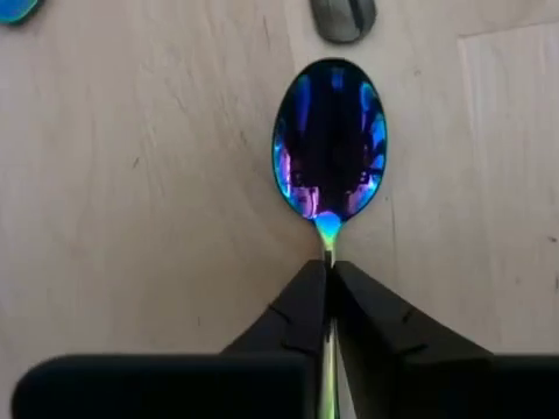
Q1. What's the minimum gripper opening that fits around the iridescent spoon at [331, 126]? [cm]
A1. 2.5 centimeters.

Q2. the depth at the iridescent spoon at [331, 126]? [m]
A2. 0.082 meters.

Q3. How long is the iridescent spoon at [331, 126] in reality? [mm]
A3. 46 millimeters.

